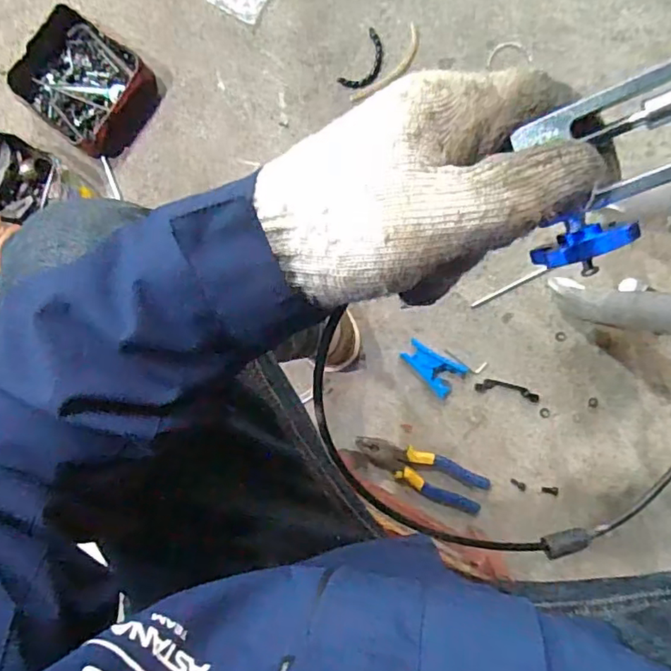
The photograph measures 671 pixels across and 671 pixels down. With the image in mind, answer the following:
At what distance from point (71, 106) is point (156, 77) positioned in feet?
0.420

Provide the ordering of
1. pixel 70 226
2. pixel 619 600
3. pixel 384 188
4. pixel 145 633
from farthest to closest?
pixel 619 600 → pixel 70 226 → pixel 145 633 → pixel 384 188

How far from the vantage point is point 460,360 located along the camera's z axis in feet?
2.622

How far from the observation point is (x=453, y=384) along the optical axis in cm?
79.8

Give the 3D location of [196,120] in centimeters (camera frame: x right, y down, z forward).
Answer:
(-19.9, -30.6, 80.1)

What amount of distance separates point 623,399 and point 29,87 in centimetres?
93.5

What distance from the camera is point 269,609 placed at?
25.2 cm

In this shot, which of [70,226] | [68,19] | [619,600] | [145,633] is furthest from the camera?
[68,19]

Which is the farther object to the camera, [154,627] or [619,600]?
[619,600]

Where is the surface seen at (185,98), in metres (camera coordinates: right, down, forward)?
(-0.213, -0.336, 0.796)

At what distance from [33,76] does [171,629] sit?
81.8 cm

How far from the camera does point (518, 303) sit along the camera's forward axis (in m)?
0.793

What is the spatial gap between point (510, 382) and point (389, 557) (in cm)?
51.9

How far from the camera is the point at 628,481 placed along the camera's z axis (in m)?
0.797

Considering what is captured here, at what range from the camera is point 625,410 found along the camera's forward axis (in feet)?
2.599

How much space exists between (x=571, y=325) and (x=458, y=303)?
0.152 meters

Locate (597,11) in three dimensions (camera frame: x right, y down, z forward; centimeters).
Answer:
(33.7, -41.8, 76.5)

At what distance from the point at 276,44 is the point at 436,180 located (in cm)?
69.9

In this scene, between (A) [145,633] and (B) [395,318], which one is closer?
(A) [145,633]

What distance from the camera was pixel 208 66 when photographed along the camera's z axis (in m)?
0.794

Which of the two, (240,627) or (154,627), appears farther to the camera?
(240,627)

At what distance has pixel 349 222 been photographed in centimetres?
19.8

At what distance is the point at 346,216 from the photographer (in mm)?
199
